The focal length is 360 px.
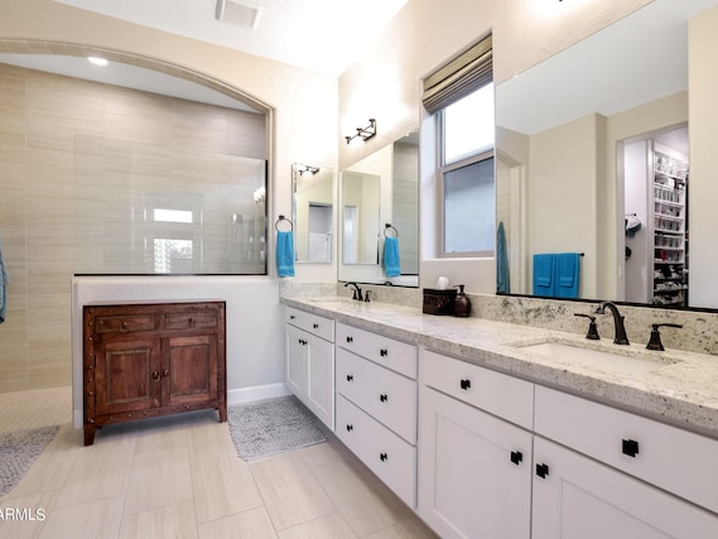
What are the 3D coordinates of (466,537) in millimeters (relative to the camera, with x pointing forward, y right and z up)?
(1228, 362, -903)

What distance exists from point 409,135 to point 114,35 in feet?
7.26

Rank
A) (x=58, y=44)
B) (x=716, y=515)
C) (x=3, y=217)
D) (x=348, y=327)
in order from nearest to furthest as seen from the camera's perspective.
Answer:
(x=716, y=515)
(x=348, y=327)
(x=58, y=44)
(x=3, y=217)

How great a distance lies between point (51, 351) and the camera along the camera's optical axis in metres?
3.30

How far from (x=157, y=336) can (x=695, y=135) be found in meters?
2.86

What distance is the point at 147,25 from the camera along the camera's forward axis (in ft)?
8.74

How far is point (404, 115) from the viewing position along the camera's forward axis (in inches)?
99.1

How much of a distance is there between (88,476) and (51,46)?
2.76 meters

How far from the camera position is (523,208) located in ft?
5.60

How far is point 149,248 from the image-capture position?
2.92 meters

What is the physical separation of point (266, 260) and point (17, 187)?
2.25m

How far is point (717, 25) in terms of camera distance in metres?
1.11

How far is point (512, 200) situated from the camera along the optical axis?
1754 mm

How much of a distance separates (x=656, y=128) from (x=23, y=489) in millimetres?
3201

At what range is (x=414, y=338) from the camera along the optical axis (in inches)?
57.7

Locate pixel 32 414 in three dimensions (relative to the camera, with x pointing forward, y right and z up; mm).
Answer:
(2779, -2501, -1111)

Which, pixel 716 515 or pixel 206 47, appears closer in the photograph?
pixel 716 515

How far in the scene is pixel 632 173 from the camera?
132 centimetres

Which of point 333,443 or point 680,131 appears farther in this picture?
point 333,443

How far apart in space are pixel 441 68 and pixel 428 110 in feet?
0.80

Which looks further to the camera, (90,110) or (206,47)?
(90,110)

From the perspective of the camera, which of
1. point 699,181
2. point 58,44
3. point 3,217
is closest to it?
point 699,181

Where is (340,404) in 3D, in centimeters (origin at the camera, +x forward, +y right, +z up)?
(210, -11, -78)
